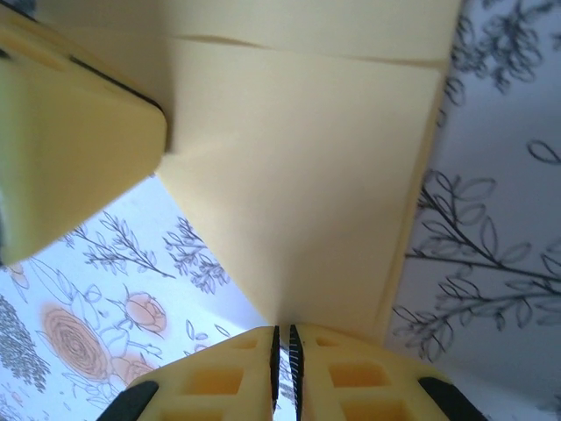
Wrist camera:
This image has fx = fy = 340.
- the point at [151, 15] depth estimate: 76 mm.
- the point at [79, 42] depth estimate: 86 mm.
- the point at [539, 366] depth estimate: 69 mm.
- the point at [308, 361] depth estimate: 70 mm.
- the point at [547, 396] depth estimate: 71 mm.
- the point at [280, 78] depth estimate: 69 mm.
